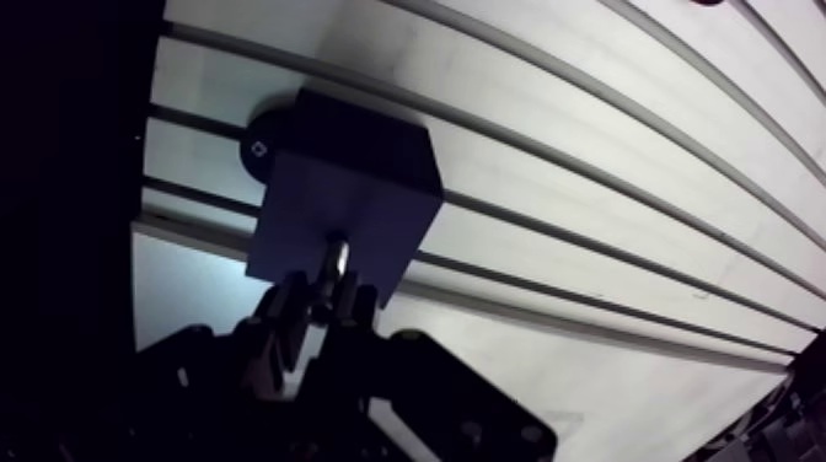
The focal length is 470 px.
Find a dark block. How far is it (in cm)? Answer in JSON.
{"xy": [354, 184], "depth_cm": 19.6}
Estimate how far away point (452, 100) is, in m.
0.246
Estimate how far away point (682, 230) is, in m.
0.320
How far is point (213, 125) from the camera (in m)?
0.248
